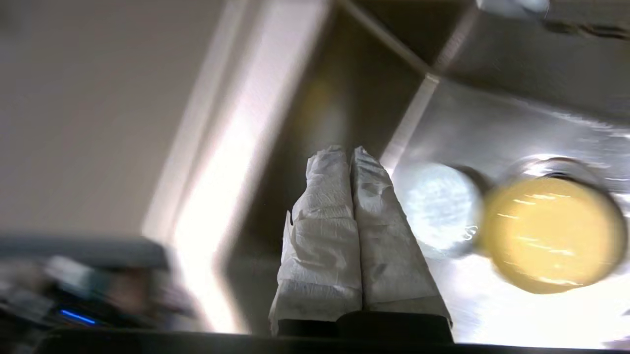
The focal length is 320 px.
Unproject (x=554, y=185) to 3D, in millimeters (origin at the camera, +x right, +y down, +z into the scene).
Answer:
(255, 7, 334)

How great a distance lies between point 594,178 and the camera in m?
0.32

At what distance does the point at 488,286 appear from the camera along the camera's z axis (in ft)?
1.26

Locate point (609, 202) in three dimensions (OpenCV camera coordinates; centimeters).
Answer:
(28.5, 2.3, 30.3)

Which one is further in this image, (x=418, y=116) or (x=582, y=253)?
(x=418, y=116)

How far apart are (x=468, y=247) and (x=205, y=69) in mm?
488

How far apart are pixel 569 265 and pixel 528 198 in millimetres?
78

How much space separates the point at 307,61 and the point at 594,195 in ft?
1.17

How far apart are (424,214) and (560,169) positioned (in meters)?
0.16

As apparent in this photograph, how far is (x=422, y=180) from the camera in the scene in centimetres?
43.7

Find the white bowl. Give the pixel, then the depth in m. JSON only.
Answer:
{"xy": [443, 209], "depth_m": 0.408}

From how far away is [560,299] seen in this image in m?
0.33

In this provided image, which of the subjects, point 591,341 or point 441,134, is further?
point 441,134

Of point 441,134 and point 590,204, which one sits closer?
point 590,204

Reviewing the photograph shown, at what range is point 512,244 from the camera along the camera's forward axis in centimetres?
35.7

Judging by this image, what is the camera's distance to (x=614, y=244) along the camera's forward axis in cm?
29.3

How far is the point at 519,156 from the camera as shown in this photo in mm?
375

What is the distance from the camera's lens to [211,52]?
1.741 feet
